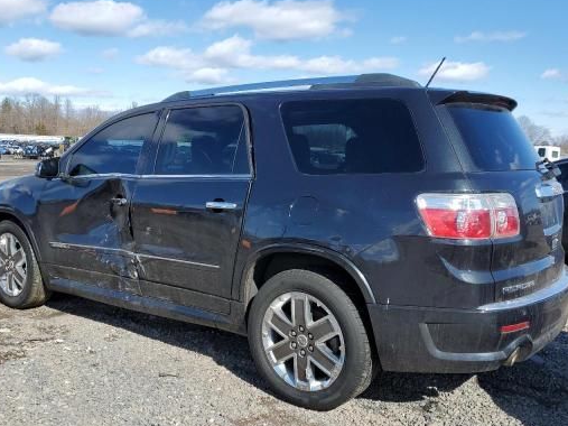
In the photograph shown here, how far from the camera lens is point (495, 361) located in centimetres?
312

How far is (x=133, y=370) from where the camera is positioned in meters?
4.09

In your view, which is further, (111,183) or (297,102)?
(111,183)

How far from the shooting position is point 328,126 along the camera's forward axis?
3.62 m

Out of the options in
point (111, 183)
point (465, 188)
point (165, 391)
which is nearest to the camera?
point (465, 188)

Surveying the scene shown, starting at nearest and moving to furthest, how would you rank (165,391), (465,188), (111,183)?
1. (465,188)
2. (165,391)
3. (111,183)

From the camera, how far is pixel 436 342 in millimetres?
3140

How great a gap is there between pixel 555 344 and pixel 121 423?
3.42 metres

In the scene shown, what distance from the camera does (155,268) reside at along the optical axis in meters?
4.24

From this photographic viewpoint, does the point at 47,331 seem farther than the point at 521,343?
Yes

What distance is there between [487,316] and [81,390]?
247cm

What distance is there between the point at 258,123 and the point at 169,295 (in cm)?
135

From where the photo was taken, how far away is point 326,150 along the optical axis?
3576mm

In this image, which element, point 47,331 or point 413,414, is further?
point 47,331

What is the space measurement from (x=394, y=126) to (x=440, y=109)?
0.87 feet

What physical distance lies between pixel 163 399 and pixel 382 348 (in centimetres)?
139

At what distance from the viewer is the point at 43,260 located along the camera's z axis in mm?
5155

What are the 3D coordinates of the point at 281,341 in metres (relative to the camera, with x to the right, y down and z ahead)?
(-0.01, 0.78, 3.64)

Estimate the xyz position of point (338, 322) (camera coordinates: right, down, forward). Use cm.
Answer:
(31, 61, 336)

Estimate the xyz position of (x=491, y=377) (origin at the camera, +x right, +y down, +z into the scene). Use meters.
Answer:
(1.42, 1.12, 4.11)

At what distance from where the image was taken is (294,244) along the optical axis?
3.46m

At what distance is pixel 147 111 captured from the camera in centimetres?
456

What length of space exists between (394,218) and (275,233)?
2.42ft
